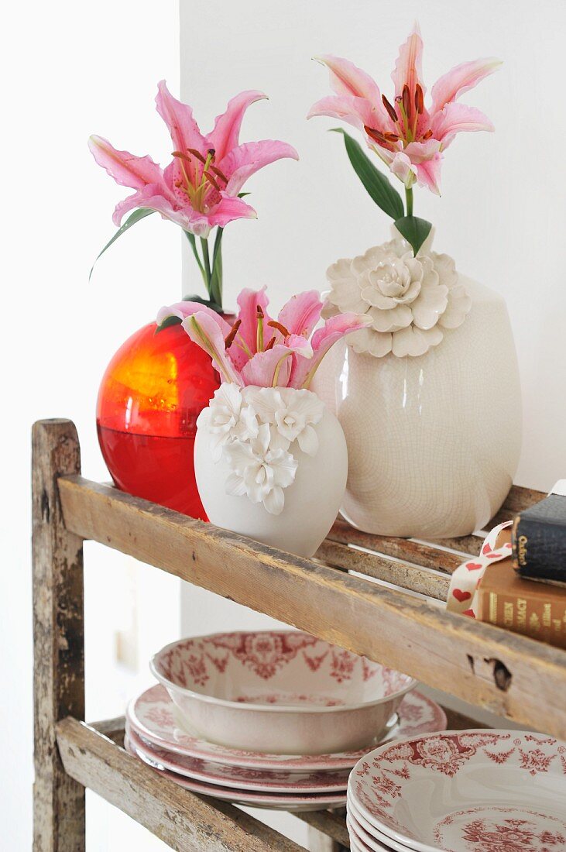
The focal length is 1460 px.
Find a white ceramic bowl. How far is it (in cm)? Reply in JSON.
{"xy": [279, 692], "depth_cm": 128.3}
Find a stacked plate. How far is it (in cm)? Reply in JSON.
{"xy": [269, 718], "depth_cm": 109.8}
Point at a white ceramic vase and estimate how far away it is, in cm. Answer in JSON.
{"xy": [429, 426], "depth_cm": 106.4}
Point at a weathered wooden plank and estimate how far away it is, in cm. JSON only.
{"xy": [396, 547], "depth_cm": 110.7}
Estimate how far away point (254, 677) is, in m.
1.287
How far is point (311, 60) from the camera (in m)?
1.404
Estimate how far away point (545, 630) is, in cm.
82.8
